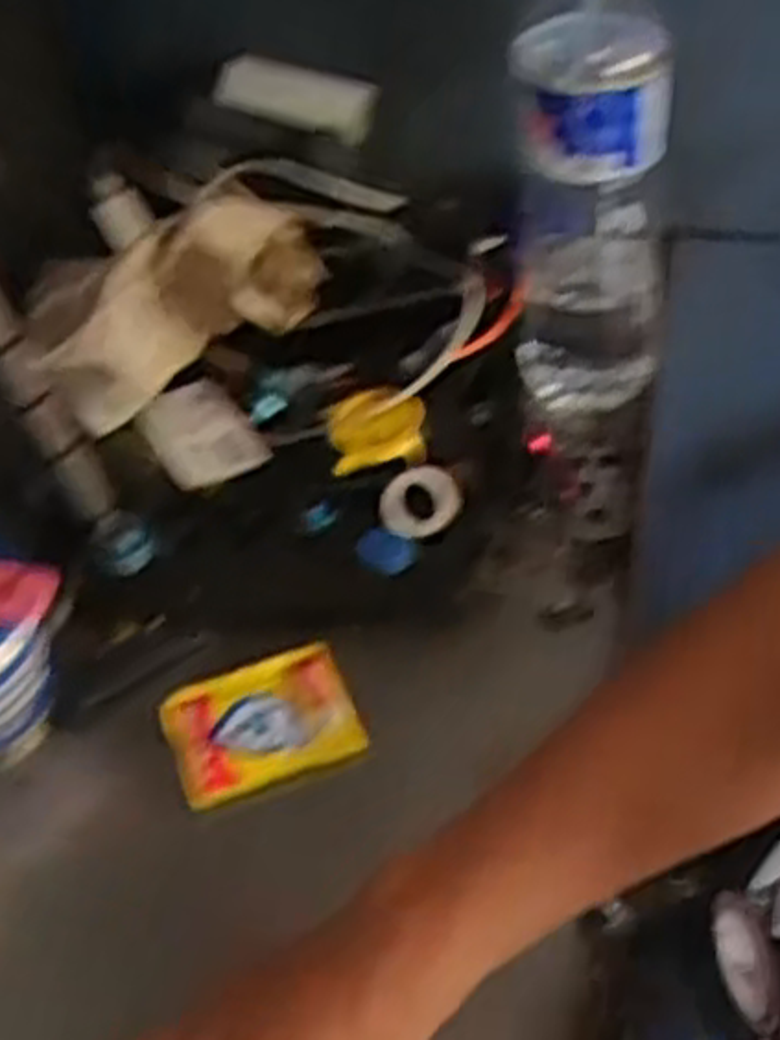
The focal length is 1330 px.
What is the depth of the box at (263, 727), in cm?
72.4
